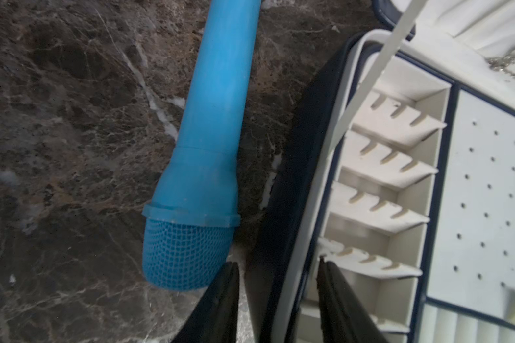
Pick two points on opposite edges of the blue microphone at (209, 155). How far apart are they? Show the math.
Real size ≈ 16.6 cm
Edge pixels: (168, 289), (259, 0)
Size in pixels = √((259 − 168)² + (289 − 0)²) = 303 px
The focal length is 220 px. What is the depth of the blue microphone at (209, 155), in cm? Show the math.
Distance from the camera = focal length × real size ÷ size in pixels = 220 × 16.6 ÷ 303 = 12.1 cm
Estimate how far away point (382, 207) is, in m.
0.102
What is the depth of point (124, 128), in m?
0.141
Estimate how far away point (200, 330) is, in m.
0.061
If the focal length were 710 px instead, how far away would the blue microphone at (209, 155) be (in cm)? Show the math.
Distance from the camera = focal length × real size ÷ size in pixels = 710 × 16.6 ÷ 303 = 38.9 cm
